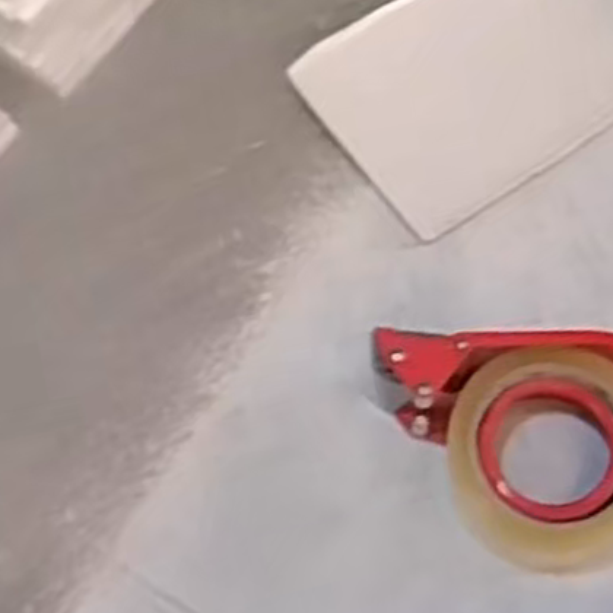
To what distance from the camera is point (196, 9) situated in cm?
73.0

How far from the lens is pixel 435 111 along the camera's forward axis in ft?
2.16

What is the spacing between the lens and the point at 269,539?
1.856 ft

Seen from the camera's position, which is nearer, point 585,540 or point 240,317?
point 585,540

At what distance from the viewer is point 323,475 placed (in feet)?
1.90

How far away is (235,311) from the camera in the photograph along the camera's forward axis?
630 mm

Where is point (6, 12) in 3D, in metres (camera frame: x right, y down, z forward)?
(-0.170, -0.168, 0.634)

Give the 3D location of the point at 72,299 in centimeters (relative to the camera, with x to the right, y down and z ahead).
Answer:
(-13.3, -0.4, 64.0)

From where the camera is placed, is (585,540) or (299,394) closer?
(585,540)

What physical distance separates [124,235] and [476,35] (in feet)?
0.81

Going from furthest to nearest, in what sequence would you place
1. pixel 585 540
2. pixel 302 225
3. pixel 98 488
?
pixel 302 225 → pixel 98 488 → pixel 585 540

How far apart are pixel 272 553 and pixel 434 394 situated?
116 mm

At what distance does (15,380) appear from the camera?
619 mm

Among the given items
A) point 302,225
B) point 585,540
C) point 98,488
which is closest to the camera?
point 585,540

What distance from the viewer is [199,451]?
59.3cm

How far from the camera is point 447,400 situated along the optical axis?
1.786ft

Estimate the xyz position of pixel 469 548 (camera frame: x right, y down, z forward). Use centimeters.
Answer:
(8.0, 11.9, 54.5)

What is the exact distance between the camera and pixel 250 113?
697mm

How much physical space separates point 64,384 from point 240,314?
0.10 m

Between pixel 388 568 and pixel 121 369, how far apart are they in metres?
0.18

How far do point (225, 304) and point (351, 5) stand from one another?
232mm

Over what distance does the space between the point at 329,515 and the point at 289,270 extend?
0.480 ft
